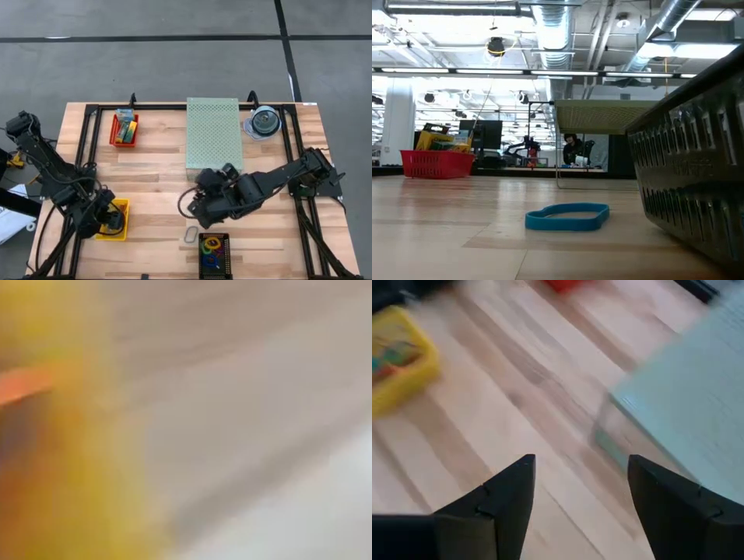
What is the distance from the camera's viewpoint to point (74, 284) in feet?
0.619

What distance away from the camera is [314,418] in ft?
0.846

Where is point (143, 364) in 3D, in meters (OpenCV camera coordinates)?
(-0.014, -0.018, 0.207)

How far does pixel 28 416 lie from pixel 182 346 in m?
0.061

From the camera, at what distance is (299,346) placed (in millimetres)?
246

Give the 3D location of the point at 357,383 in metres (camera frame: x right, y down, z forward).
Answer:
(0.071, -0.014, 0.268)

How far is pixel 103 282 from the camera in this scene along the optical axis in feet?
0.637

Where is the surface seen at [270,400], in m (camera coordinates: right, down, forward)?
(0.032, -0.007, 0.242)

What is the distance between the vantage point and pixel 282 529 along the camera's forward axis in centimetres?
25.9

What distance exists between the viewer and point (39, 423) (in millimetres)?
180

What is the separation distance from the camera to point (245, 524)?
0.246 meters

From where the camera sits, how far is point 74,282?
0.619 feet

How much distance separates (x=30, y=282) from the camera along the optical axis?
0.593 feet
